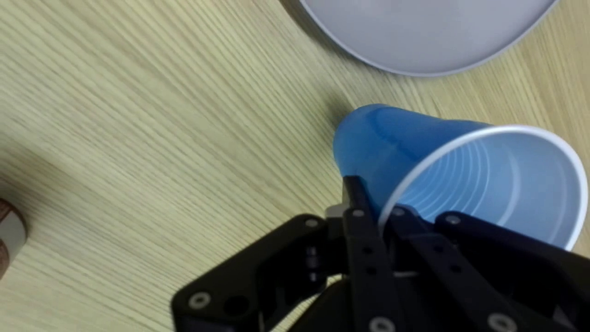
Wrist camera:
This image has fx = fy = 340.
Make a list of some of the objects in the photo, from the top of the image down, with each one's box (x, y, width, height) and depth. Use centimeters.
gray plate: [300, 0, 258, 77], 25.3 cm
brown and white bottle: [0, 199, 27, 80], 21.1 cm

